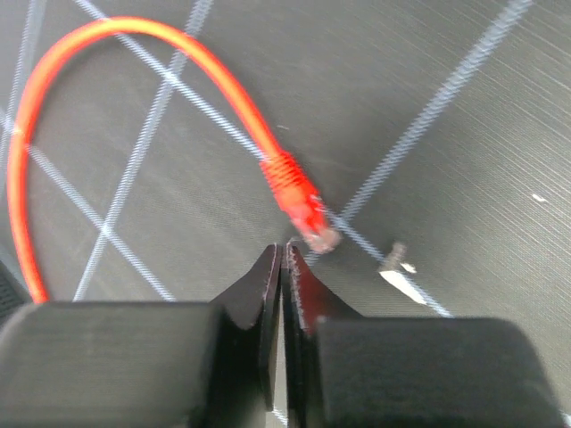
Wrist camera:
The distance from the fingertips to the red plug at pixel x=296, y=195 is 27 mm.
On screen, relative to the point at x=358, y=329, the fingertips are higher.
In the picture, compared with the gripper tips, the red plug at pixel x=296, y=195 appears higher.
